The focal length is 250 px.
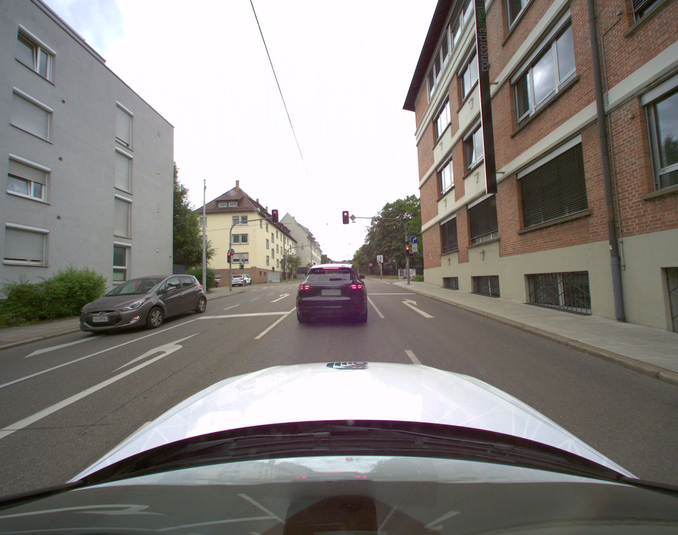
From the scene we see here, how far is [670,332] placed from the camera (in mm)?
4871

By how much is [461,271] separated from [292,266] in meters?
43.4

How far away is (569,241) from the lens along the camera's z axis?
7298 millimetres

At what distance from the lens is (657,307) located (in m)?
5.26

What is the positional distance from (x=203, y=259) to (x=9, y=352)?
678 inches

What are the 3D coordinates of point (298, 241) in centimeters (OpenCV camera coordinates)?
(-1262, -678, 7015)

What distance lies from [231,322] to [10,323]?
25.3 ft

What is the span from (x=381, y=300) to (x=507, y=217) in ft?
20.0

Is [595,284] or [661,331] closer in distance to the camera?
[661,331]

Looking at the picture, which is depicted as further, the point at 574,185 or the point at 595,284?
the point at 574,185

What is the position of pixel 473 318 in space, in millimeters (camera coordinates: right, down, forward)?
(3789, 1529, 7420)

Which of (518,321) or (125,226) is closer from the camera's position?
(518,321)

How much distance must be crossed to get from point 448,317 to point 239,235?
37.2m

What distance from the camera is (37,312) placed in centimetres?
864

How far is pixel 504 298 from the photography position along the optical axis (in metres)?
10.2

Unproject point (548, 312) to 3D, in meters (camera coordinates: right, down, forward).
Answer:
(5.78, 1.30, 7.17)

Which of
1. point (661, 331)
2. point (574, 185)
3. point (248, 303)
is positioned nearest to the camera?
point (661, 331)

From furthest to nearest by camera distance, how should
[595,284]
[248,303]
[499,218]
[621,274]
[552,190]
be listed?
[248,303] → [499,218] → [552,190] → [595,284] → [621,274]

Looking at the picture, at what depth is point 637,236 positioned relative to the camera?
5588 mm

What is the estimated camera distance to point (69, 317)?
9444mm

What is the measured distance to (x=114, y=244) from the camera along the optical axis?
14.3 meters

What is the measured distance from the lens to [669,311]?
5.17 meters

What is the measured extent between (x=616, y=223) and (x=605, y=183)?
3.22 ft
